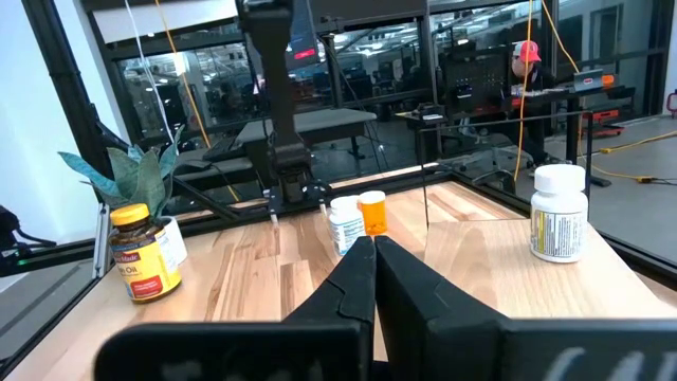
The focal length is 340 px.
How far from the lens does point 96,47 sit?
301.6 cm

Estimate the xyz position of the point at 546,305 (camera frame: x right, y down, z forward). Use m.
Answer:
(0.173, 0.098, 0.292)

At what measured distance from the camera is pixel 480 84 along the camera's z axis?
2.296 m

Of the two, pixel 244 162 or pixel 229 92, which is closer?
pixel 244 162

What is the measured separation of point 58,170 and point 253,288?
131.92 inches

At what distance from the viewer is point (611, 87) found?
2475mm

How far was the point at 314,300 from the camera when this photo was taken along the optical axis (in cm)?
6.6

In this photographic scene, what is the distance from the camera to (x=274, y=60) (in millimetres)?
620

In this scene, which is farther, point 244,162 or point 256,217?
point 244,162

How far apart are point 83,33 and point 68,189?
4.408 ft

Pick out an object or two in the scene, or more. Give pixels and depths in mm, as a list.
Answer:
- person [527, 64]: 2306 mm

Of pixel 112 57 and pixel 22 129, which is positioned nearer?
pixel 22 129

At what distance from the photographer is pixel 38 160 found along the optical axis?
280.8 cm

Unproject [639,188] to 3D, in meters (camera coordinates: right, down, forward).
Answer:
(2.178, -0.019, 2.507)

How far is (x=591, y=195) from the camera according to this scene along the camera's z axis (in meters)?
2.526

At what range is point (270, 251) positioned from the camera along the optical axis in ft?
1.915

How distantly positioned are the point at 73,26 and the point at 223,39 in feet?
3.845

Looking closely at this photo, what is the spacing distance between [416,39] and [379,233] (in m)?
3.320
